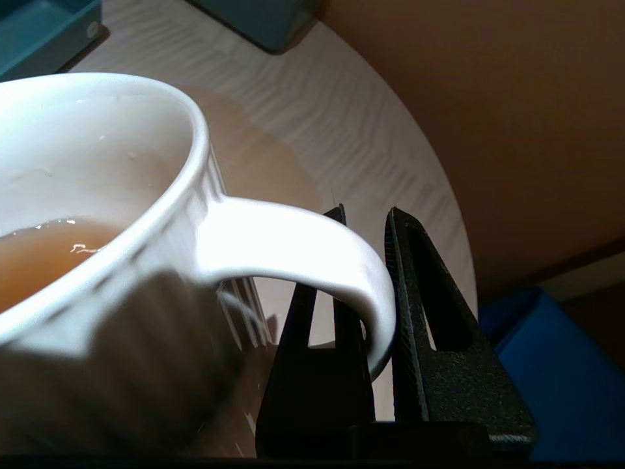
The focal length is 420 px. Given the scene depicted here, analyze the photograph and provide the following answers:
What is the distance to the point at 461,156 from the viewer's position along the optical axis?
53.2 cm

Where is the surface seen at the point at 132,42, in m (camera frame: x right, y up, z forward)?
(-0.148, 0.159, 0.354)

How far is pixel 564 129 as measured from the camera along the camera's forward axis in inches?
17.38

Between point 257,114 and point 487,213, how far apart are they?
0.376 metres

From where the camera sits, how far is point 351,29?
47.5cm

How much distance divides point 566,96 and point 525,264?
284 mm

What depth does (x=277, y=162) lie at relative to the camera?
1.136ft

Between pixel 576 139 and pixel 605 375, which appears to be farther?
pixel 605 375

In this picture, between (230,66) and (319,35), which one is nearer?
(230,66)

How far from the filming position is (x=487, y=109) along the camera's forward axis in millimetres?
468

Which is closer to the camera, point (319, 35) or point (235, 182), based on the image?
point (235, 182)

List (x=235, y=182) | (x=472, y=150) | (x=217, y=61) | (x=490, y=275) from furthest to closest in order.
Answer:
(x=490, y=275), (x=472, y=150), (x=217, y=61), (x=235, y=182)

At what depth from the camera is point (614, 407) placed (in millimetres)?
542

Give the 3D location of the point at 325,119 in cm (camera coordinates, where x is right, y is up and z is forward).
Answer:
(1.2, 10.6, 38.9)

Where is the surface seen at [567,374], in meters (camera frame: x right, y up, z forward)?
(0.339, -0.186, 0.534)

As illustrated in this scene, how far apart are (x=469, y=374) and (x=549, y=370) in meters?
0.555

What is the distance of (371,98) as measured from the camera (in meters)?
0.427

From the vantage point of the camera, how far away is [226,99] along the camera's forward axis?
0.359m

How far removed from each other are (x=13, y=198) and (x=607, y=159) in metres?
0.526

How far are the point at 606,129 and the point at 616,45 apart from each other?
0.090 metres

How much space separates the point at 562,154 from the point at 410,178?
0.212 metres

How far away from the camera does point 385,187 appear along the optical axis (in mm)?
373

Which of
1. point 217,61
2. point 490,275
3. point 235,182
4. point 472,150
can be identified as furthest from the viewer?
point 490,275
